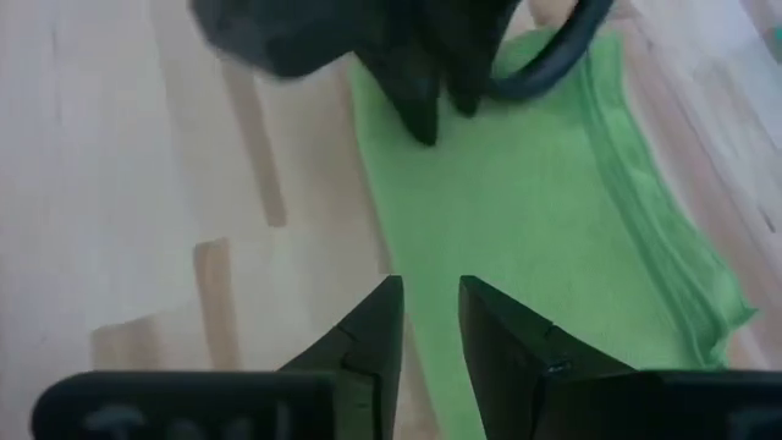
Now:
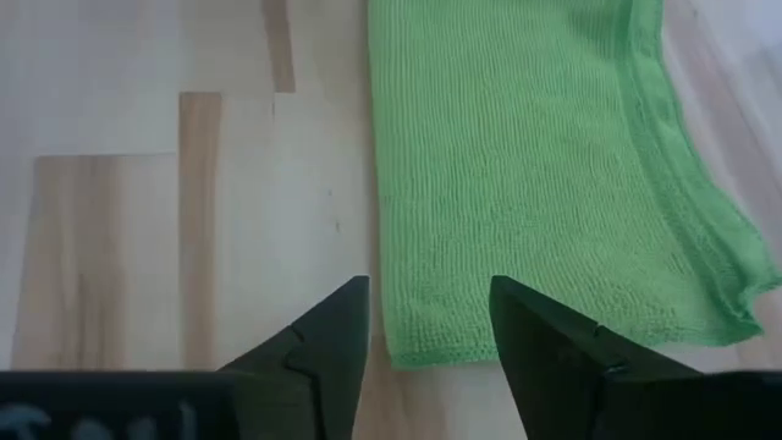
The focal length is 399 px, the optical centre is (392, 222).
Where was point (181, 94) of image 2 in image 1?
[196, 248]
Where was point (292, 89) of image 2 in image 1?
[284, 221]
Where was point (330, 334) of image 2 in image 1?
on the gripper
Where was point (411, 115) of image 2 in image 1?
[390, 223]
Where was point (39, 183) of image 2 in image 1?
[98, 354]
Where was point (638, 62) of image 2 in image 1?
[597, 118]
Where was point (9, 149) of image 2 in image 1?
[69, 329]
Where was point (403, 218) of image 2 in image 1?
hidden
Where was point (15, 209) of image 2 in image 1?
hidden
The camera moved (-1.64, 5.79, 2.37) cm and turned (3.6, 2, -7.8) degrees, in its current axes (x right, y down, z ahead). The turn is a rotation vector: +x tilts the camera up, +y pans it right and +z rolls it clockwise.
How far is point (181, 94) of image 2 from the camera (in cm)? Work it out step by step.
In image 1: (196, 248)
Lens distortion: small
Corrected for the turn = (196, 248) rotated by (-3.6, -2, 7.8) degrees = (174, 245)
Shift in y = 245 - 94 = 151 px
Pixels from centre = 245 - 222 = 23 px
Depth = (focal length × move down - pixels from centre × move ahead) / shift = (399 × 5.79 - 23 × 2.37) / 151 = (2310.21 - 54.51) / 151 = 2255.7 / 151 = 14.9 cm
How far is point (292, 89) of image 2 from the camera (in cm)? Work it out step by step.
In image 1: (284, 221)
Lens distortion: small
Corrected for the turn = (284, 221) rotated by (-3.6, -2, 7.8) degrees = (268, 230)
Shift in y = 230 - 89 = 141 px
Pixels from centre = 230 - 222 = 8 px
Depth = (focal length × move down - pixels from centre × move ahead) / shift = (399 × 5.79 - 8 × 2.37) / 141 = (2310.21 - 18.96) / 141 = 2291.25 / 141 = 16.2 cm
